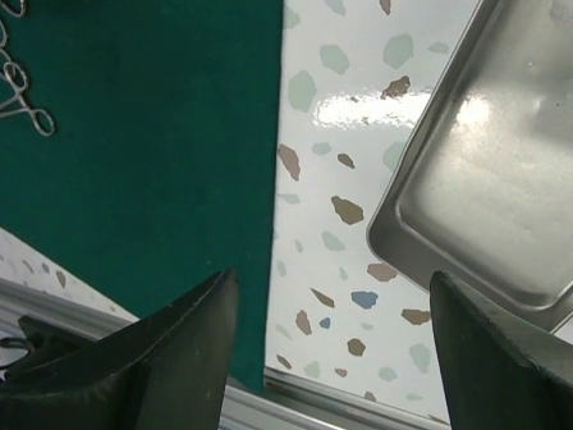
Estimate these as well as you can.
Query: Where would you grab the scissors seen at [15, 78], its right or left side, to pull it out toward the nearest side edge of the image?
Result: left
Query: If something struck the scissors on its left as seen in the photo, would the scissors move toward the edge or the middle of the frame?
Result: the middle
